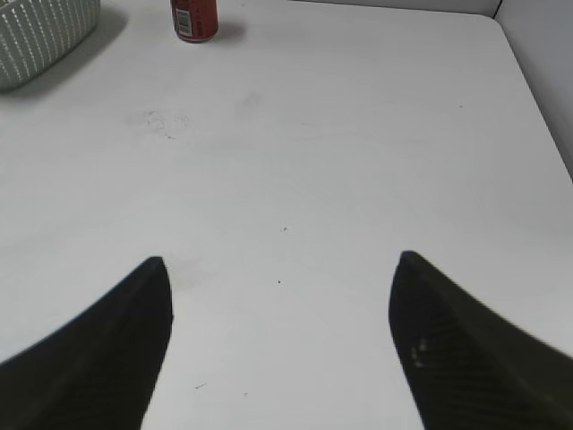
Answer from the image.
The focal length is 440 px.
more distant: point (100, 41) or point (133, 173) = point (100, 41)
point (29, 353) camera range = 7.6 cm
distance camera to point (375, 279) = 36.7 cm
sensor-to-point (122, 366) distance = 8.7 cm
